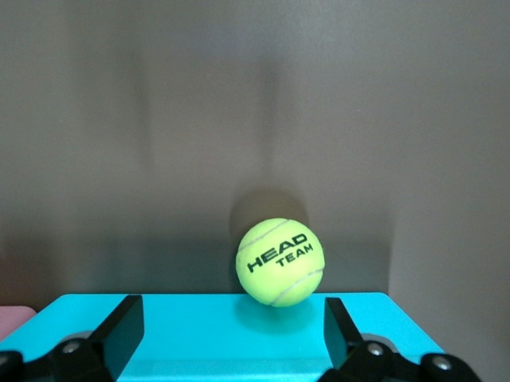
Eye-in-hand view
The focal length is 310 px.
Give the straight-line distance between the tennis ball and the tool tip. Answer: 54 millimetres
